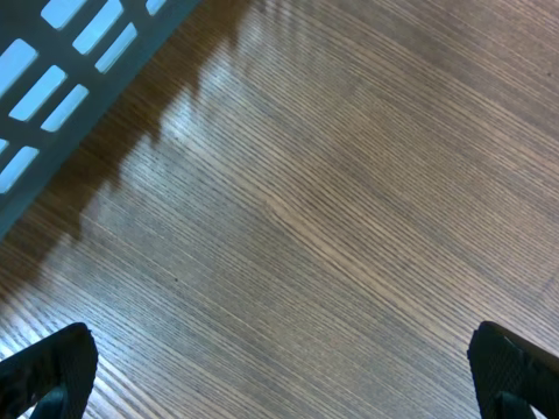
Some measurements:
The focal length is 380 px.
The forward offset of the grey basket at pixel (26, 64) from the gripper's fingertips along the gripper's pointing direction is three inches.
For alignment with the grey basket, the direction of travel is left.
